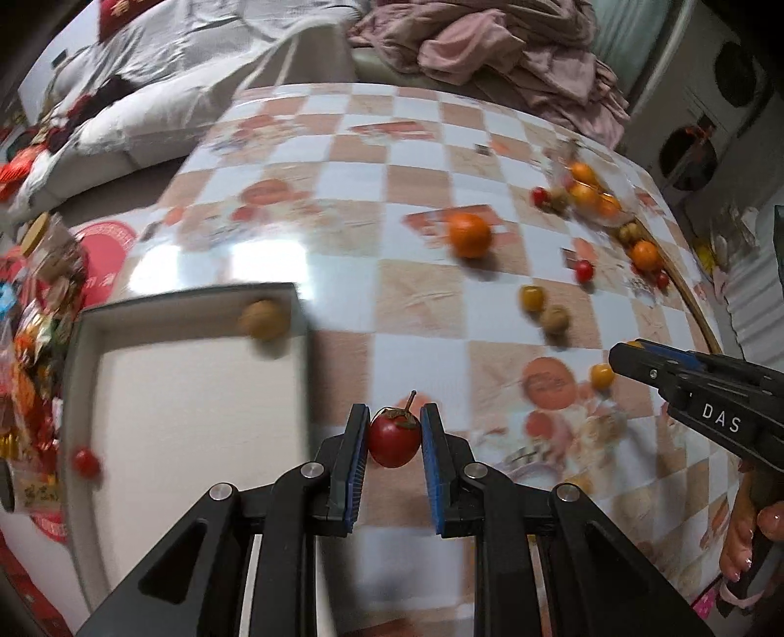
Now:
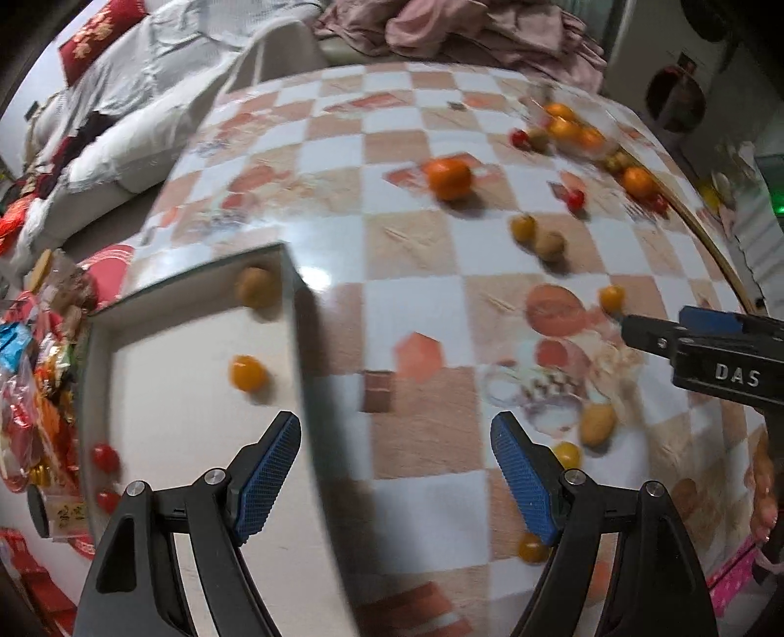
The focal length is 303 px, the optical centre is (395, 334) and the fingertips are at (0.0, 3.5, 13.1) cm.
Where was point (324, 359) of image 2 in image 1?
[324, 408]
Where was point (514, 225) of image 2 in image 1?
[524, 293]
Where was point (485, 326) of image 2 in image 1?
[483, 393]
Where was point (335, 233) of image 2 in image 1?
[347, 273]
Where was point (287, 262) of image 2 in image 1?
[297, 302]
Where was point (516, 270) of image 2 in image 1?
[519, 340]
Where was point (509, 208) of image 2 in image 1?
[521, 272]
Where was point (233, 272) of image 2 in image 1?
[241, 300]
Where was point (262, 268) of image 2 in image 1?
[271, 304]
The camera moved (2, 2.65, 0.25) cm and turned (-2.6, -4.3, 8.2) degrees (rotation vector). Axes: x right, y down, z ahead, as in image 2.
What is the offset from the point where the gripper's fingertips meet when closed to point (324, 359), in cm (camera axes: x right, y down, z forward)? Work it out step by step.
Match in image 1: (324, 408)
Lens distortion: small
Without the rotation = (324, 408) rotated by (2.6, 4.3, -8.2) degrees = (358, 400)
Shift in y = 400 - 359 = 41 px
Pixels from centre = 400 - 334 = 66 px
Depth = (focal length * move down - pixels from centre * move ahead) / shift = (303 * 2.65 - 66 * 0.25) / 41 = (802.95 - 16.5) / 41 = 786.45 / 41 = 19.2 cm
Right of the camera = (x - centre x) * depth / focal length = (324 - 395) * 19.2 / 303 = -4.5 cm
Down from the camera = (y - centre y) * depth / focal length = (359 - 334) * 19.2 / 303 = 1.6 cm
From the fingertips = (right, down, depth) - fingertips = (-4.5, 1.6, 19.2) - (0.0, 3.5, 13.1) = (-4.5, -1.9, 6.1) cm
Between the fingers? no
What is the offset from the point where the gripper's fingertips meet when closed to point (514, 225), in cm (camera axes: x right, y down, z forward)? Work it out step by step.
Match in image 1: (524, 293)
Lens distortion: too large to triangulate
Depth ≈ 20.1 cm
Right of the camera ≈ 8.8 cm
Down from the camera ≈ -8.1 cm
From the fingertips = (right, down, depth) - fingertips = (8.8, -8.1, 20.1) - (0.0, 3.5, 13.1) = (8.8, -11.6, 7.0) cm
Between the fingers? no
